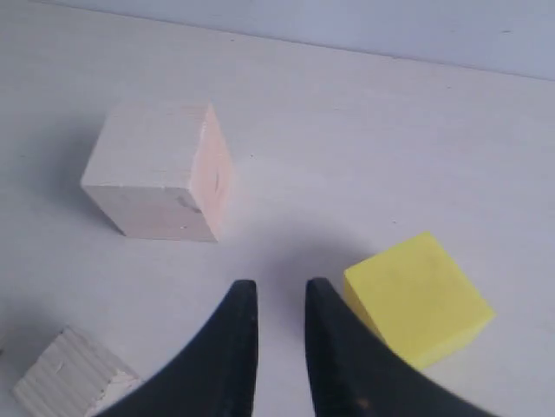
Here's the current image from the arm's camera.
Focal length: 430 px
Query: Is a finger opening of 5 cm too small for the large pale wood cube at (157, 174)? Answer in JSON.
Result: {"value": true}
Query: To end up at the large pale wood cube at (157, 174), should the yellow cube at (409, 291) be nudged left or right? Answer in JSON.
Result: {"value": "left"}
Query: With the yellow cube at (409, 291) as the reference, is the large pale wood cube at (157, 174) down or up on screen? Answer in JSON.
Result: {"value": "up"}
